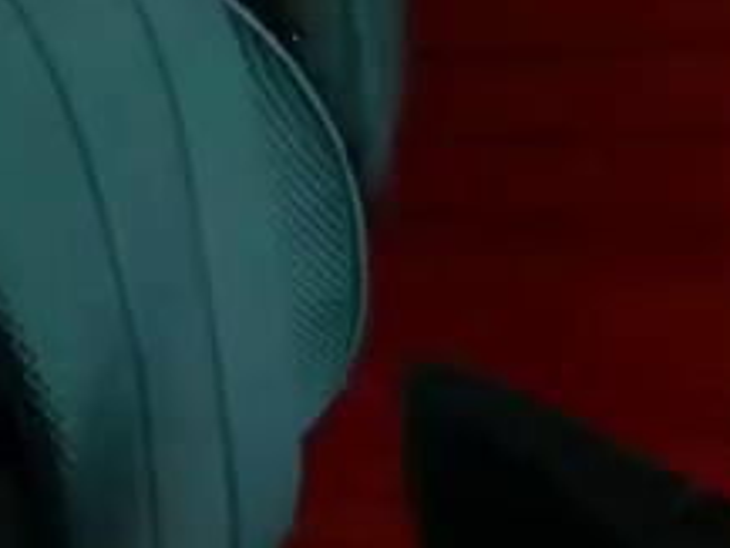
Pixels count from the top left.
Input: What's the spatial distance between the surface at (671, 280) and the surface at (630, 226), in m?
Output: 0.022 m
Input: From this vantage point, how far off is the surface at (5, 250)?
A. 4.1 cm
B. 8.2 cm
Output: B
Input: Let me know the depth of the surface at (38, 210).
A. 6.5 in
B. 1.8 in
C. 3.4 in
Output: C
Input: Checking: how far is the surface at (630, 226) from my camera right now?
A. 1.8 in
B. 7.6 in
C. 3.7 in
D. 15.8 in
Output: D
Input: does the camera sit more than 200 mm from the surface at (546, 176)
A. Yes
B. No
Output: A
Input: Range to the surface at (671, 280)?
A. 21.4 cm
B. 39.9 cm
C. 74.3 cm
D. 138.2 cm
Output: B
